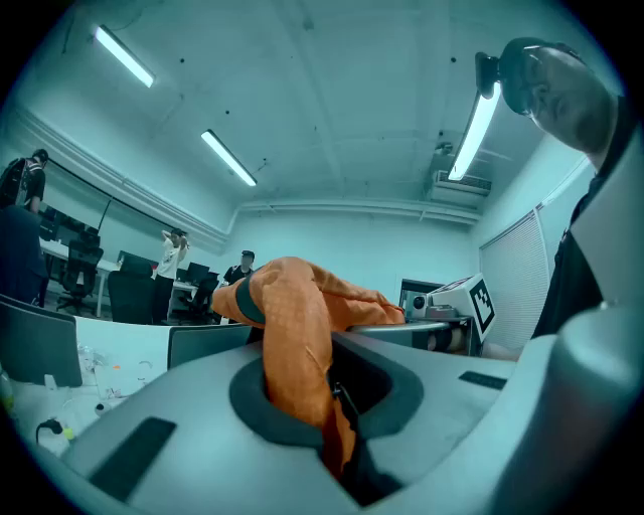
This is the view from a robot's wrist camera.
The spot at (360, 207) has a depth from the camera of 2.47 m.
Of the spot at (362, 275) and the spot at (271, 233), the shallower in depth is the spot at (362, 275).
The spot at (306, 152) sits deeper in the scene than the spot at (289, 120), by 0.52 m.
